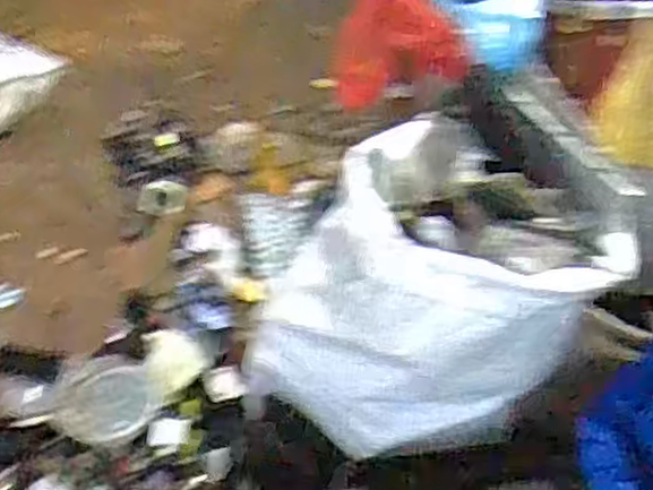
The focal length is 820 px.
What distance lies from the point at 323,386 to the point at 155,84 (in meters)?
1.070

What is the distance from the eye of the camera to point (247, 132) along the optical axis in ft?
4.942

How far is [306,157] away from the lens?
1571 mm

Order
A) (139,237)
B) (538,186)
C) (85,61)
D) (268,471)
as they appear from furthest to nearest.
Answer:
(85,61) → (139,237) → (268,471) → (538,186)

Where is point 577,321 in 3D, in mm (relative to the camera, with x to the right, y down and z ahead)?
(256, 79, 849)

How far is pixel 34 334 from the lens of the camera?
1.209 meters

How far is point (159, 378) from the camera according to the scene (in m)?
1.072

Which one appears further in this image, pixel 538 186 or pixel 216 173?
pixel 216 173

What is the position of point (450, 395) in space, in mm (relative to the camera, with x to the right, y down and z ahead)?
(119, 144, 792)

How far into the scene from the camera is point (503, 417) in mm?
867

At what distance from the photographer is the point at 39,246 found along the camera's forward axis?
4.188 feet

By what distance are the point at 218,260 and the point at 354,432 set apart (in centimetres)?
54.8

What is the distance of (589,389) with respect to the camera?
846 millimetres

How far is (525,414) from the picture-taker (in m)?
0.869

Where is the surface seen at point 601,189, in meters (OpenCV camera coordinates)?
(0.258, -0.052, 0.781)

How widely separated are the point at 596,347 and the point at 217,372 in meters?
0.486

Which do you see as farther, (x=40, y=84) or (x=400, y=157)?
(x=40, y=84)

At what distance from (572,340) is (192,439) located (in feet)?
1.510

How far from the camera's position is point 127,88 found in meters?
1.727

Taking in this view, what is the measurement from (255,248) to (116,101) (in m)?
0.598

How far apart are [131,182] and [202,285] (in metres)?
0.355

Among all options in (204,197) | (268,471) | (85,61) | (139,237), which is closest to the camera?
(268,471)

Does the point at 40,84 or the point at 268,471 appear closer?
the point at 268,471
